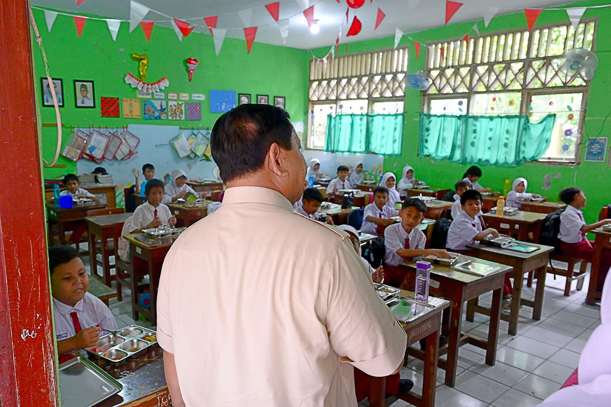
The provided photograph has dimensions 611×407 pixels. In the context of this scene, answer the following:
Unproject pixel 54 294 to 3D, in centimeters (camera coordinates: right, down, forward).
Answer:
(-124, 45, 210)

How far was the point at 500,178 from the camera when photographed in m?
7.81

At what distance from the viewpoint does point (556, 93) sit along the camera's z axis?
7.04 meters

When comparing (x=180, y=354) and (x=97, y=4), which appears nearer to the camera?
(x=180, y=354)

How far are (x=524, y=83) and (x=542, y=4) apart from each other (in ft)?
4.10

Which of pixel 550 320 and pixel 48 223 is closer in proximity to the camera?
pixel 550 320

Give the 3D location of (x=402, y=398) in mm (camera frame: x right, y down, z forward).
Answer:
(602, 1214, 2637)

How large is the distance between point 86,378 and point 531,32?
8.14 metres

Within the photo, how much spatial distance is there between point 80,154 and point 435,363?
744 centimetres

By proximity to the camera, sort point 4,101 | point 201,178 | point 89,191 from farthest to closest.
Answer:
point 201,178
point 89,191
point 4,101

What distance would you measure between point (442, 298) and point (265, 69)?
873 cm

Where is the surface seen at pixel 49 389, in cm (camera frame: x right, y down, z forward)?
(-61, 44, 100)

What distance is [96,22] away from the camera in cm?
782

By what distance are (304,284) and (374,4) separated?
7.09 meters

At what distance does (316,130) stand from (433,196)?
14.1 ft

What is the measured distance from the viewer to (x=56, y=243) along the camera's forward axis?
5.72m

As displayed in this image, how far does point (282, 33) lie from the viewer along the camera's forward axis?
22.3 feet

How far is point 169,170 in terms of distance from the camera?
907 centimetres

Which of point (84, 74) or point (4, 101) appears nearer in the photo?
point (4, 101)

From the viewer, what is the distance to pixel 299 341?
3.13ft

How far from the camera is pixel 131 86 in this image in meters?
8.34

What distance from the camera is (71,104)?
25.1ft

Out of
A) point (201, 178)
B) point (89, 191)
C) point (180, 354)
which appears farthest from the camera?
point (201, 178)
